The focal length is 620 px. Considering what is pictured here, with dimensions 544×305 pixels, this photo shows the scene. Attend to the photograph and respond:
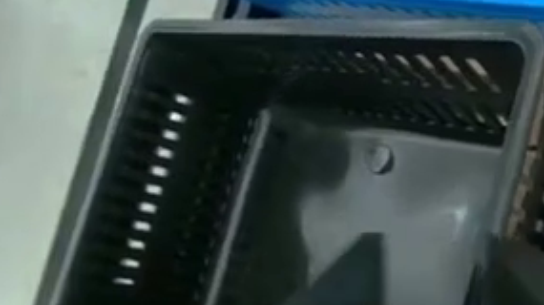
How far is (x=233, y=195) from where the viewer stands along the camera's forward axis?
0.256m

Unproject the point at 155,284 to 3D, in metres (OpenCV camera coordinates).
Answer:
(-0.043, 0.050, 0.243)

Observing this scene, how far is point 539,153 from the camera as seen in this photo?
0.431 ft

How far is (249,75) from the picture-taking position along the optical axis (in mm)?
226

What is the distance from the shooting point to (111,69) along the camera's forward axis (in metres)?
1.597

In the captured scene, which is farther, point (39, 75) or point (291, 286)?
point (39, 75)

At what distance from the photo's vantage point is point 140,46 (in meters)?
0.226

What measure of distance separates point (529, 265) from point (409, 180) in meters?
0.131

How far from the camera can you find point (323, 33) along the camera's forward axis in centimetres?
17.2

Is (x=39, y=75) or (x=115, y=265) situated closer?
(x=115, y=265)

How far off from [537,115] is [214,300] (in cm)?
16.2

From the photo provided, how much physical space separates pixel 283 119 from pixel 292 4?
0.050 meters

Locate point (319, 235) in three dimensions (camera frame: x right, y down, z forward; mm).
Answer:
(18, 31, 233)

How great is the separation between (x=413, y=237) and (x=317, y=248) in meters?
0.039

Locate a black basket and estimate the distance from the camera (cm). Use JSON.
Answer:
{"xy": [300, 195], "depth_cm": 24.2}

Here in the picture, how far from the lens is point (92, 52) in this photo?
165.3 centimetres

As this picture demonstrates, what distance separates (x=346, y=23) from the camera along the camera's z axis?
0.167 m

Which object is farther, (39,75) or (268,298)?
(39,75)
